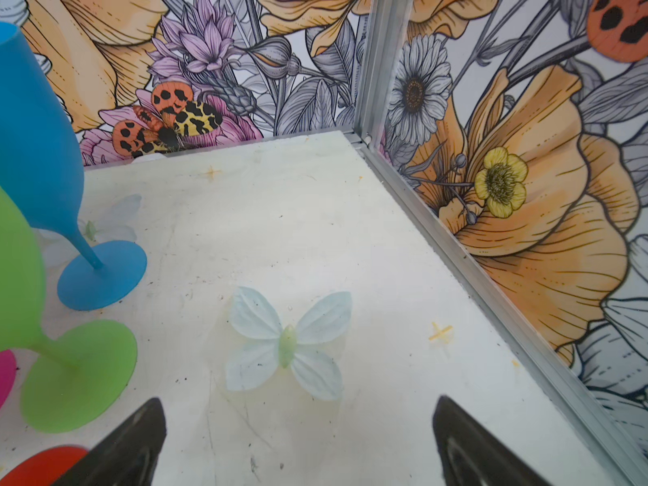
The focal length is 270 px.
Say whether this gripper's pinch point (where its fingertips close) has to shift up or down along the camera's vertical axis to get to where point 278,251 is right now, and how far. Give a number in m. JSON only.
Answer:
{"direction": "up", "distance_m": 0.046}

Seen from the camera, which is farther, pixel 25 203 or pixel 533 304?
pixel 533 304

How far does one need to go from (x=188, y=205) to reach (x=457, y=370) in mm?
300

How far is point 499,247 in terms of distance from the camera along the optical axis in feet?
1.03

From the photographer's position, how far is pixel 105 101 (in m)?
0.33

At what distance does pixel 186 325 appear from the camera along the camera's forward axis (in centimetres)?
20.9

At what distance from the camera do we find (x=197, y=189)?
0.32 metres

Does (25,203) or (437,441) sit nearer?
(437,441)

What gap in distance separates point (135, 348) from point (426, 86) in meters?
0.42

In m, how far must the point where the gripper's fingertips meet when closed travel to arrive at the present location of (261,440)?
0.10

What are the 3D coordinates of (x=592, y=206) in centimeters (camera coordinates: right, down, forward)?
(20.7, -2.6, 23.5)

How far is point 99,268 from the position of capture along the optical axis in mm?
232

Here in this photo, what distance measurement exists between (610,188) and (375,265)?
17.5 cm

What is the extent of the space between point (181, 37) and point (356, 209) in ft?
0.93

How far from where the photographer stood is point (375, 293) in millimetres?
246

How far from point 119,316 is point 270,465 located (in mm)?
163

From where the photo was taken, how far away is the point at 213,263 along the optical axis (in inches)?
9.88

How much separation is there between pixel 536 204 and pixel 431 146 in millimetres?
147

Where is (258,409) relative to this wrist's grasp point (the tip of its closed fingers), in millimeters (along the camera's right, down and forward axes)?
(-35, 51, 86)

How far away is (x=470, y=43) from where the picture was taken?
303mm

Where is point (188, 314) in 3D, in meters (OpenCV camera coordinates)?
(-0.114, 0.056, 0.215)

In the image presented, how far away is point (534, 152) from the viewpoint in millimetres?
266

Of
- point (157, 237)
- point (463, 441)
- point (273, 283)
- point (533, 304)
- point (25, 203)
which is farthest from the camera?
point (533, 304)

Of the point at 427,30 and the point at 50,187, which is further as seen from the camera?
the point at 427,30

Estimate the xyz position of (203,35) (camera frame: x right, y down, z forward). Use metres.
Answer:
(-0.148, -0.235, 0.328)

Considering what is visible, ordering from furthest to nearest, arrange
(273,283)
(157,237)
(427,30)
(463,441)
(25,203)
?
(427,30), (157,237), (273,283), (25,203), (463,441)

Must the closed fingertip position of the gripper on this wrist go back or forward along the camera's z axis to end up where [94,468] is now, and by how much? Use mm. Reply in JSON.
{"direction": "back", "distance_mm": 34}
